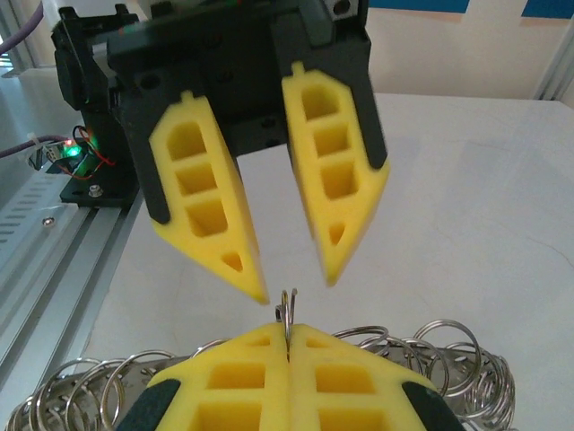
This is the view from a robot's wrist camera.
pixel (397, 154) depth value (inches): 18.5
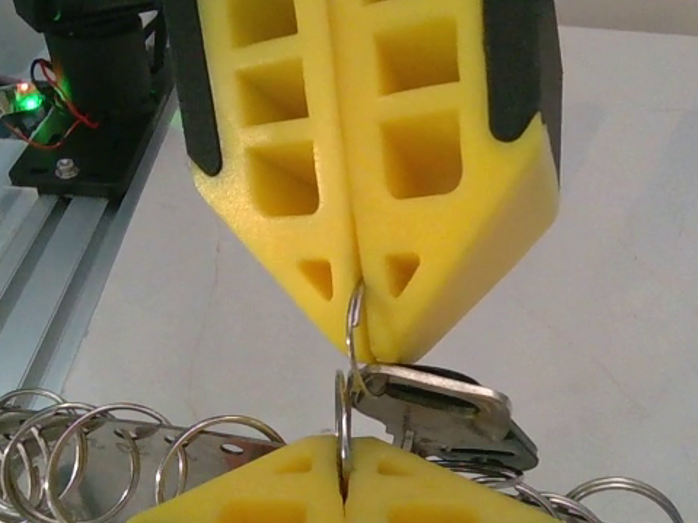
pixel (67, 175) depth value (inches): 13.3
